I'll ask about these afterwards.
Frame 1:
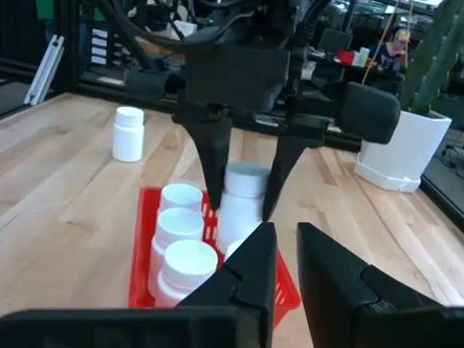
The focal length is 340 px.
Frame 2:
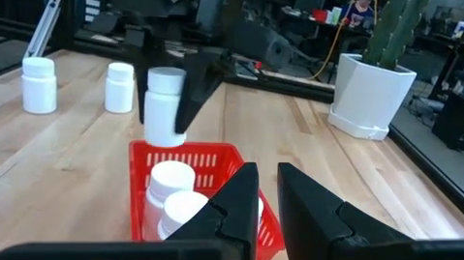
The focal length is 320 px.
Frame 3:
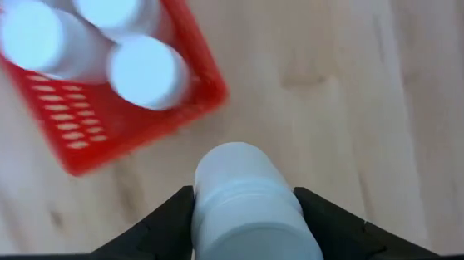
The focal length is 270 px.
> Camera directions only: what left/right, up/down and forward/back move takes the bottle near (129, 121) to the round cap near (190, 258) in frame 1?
13.5 cm right, 13.8 cm down, 24.2 cm back
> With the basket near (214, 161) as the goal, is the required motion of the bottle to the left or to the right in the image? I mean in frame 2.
right
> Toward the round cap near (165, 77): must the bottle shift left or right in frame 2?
right
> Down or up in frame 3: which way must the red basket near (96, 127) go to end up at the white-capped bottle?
up
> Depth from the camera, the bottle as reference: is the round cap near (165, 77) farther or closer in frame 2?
closer
